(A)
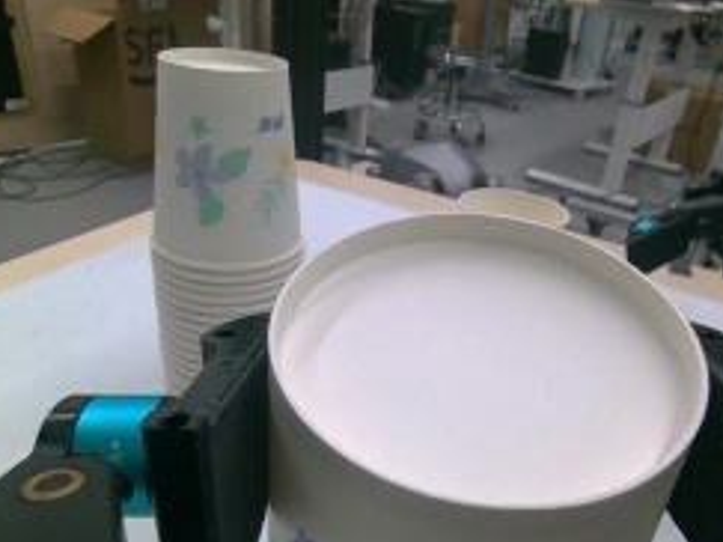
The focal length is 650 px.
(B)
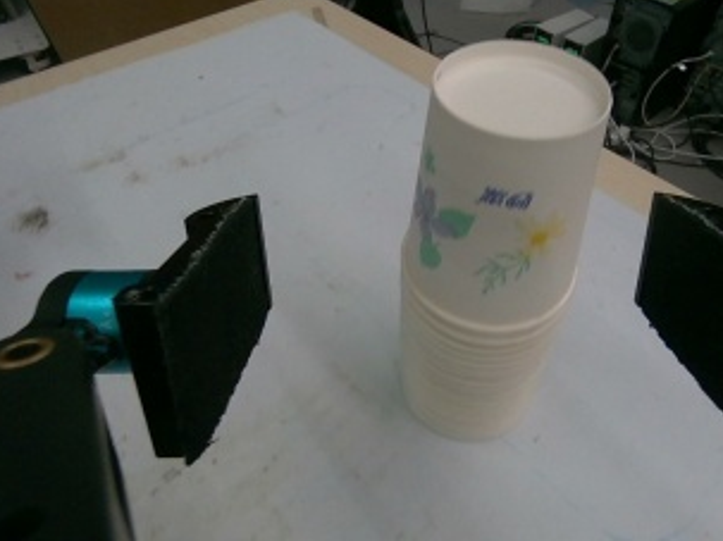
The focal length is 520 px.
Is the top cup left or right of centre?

right

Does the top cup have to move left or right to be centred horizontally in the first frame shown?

right

